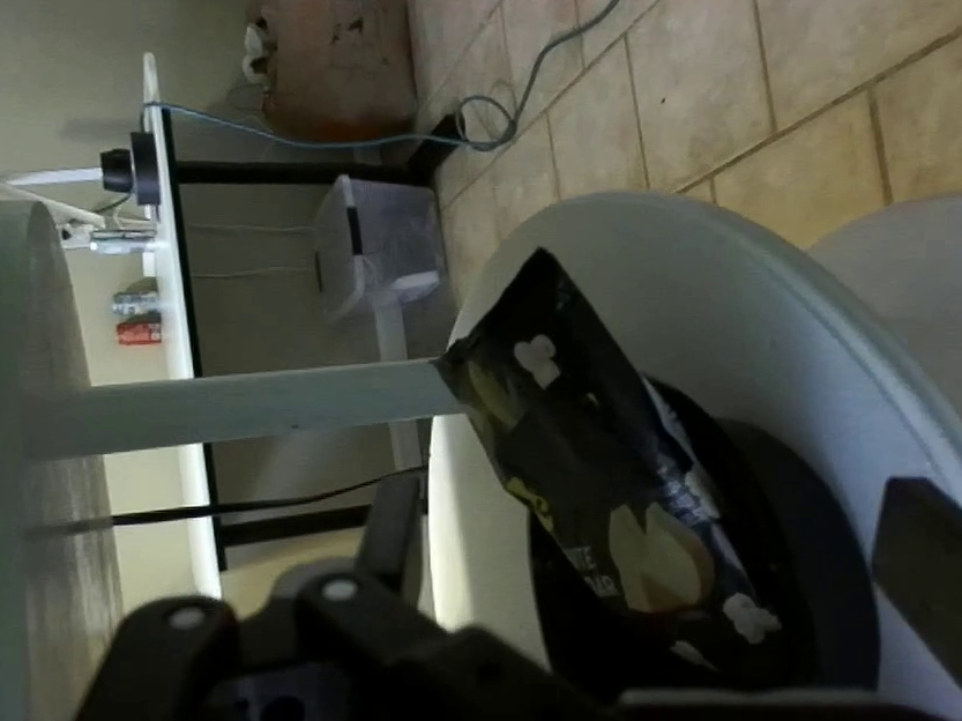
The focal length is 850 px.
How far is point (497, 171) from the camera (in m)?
2.108
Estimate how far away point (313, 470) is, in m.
2.806
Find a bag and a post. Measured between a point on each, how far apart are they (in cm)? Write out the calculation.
Bag: pixel (597, 461), depth: about 28.9 cm
Post: pixel (265, 406), depth: about 41.4 cm
Difference across the image: about 14.8 cm
Depth difference = 41.4 - 28.9 = 12.5 cm
Straight-line distance = sqrt(difference across the image^2 + depth difference^2) = sqrt(14.8^2 + 12.5^2) = 19.4 cm
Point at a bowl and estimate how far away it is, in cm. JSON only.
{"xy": [835, 578], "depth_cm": 27.2}
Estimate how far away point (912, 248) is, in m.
0.569
